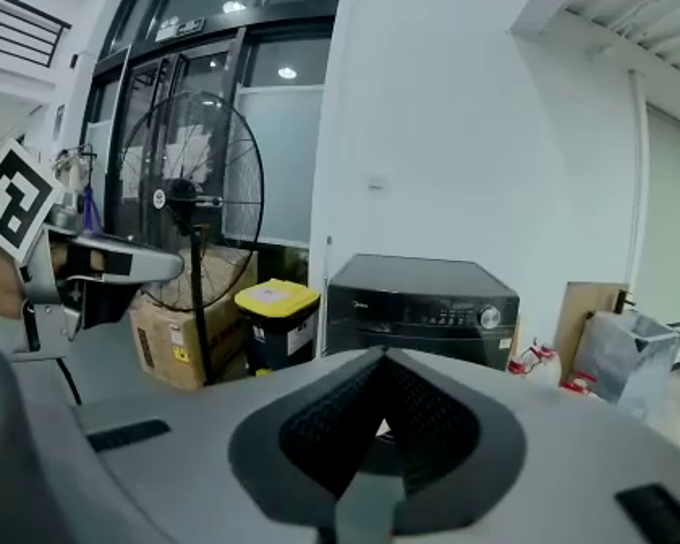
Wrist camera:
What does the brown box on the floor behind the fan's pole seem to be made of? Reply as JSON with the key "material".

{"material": "cardboard"}

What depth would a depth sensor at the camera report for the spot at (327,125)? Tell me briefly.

In this image, the depth of the spot at (327,125) is roughly 130.0 cm.

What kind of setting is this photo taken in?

It is an indoor room with white walls and dark-framed glass doors.

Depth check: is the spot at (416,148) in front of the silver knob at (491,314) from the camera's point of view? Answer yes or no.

No.

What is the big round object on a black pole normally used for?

Blowing air to cool people

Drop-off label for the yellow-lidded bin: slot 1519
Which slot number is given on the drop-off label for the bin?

Slot 1519

